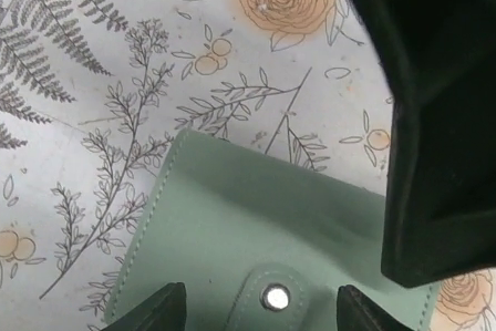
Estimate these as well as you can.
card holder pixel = (239, 223)
